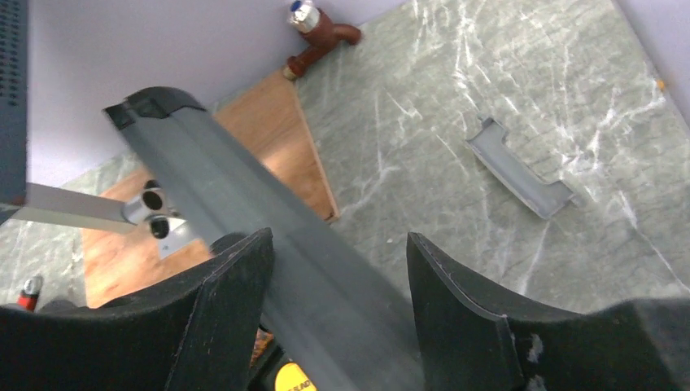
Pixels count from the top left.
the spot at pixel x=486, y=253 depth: 32.8 centimeters.
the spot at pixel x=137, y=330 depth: 5.6 centimeters.
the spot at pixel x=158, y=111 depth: 19.7 centimeters.
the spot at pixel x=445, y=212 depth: 35.2 centimeters.
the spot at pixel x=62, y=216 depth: 37.5 centimeters.
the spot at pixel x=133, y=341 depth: 5.5 centimeters.
